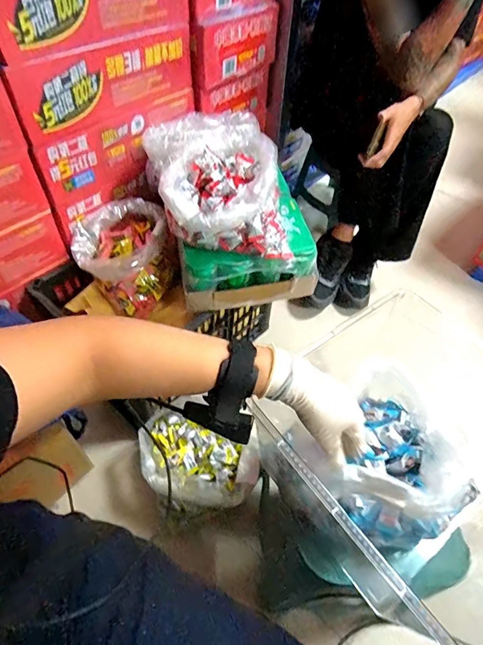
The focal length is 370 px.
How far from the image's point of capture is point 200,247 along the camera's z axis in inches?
27.02

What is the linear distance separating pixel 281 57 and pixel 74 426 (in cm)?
103.4

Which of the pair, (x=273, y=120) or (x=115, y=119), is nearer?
(x=115, y=119)

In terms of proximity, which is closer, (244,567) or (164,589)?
(164,589)

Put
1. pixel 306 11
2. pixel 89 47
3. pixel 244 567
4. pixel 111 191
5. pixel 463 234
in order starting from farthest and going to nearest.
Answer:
pixel 463 234 → pixel 306 11 → pixel 111 191 → pixel 244 567 → pixel 89 47

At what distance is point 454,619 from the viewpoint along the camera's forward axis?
417 mm

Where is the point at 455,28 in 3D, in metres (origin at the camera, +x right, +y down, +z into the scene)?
(0.424, -0.580, 0.741)

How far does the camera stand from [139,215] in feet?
2.701

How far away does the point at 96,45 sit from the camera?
64.8 centimetres

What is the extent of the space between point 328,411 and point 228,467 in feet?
1.428

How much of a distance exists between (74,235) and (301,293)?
48.4 centimetres

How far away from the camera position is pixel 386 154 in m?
0.790

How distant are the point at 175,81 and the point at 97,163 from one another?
0.815ft

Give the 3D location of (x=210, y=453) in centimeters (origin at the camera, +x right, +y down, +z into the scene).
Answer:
(-6.2, 25.8, 74.1)

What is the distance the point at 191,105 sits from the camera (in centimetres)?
86.1

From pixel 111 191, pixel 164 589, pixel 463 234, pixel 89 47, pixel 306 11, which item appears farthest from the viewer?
pixel 463 234

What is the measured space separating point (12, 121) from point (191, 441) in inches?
25.20

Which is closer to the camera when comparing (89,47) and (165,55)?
(89,47)

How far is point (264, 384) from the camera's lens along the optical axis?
0.350 m

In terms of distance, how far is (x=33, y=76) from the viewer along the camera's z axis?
1.952 feet

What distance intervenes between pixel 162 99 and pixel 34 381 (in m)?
0.737

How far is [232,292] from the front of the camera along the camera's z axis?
734 millimetres

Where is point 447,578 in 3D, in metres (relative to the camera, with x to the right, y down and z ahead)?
(0.254, 0.316, 0.462)
